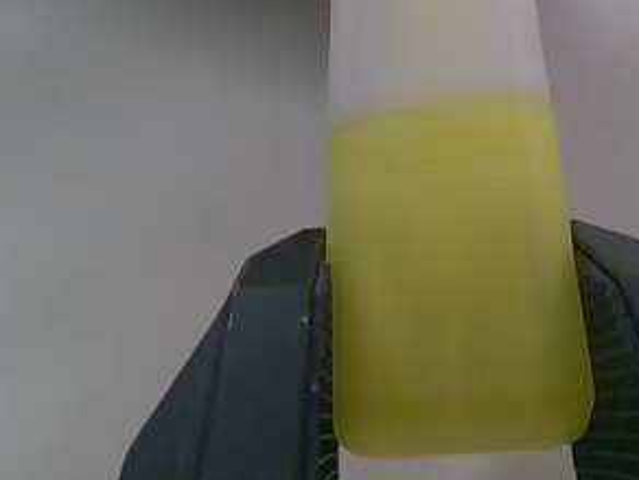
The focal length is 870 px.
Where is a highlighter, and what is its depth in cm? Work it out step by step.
Position in the image: (436, 97)
Edges: (330, 95), (546, 82)
Apparent span = sqrt((546 - 330)^2 + (95 - 82)^2) = 216 px
True span ≈ 2.4 cm
Distance from the camera = focal length * true span / apparent span = 870 * 2.4 / 216 = 9.7 cm
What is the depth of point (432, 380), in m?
0.081
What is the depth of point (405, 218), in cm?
8.8
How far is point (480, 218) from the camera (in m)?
0.087
